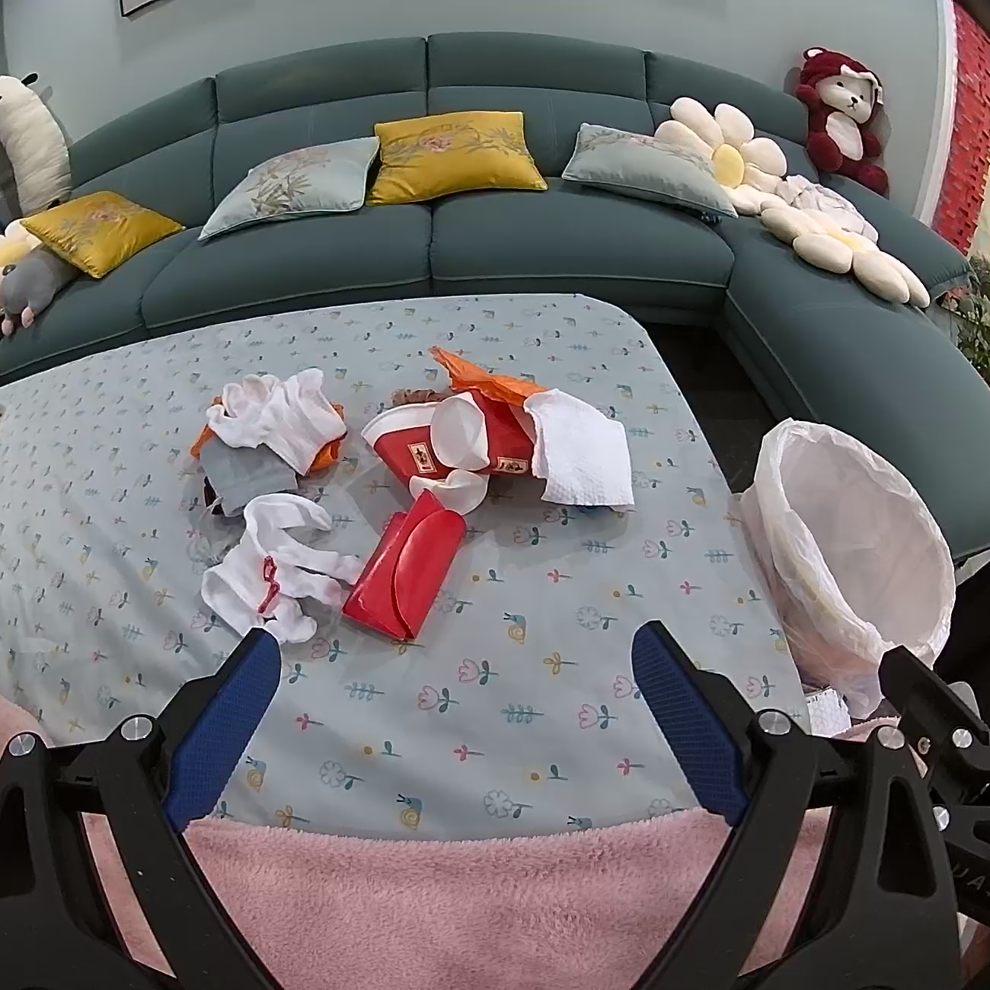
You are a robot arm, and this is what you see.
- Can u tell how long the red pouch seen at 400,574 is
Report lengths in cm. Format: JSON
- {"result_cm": 9.2}
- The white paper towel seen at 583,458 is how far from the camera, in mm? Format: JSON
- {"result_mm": 324}
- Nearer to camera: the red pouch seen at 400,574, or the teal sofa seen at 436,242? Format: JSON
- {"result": "red pouch"}
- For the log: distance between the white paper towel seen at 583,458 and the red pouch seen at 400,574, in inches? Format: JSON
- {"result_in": 5.9}
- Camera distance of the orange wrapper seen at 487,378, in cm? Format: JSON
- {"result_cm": 34.9}
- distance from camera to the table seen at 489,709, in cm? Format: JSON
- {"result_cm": 25.9}
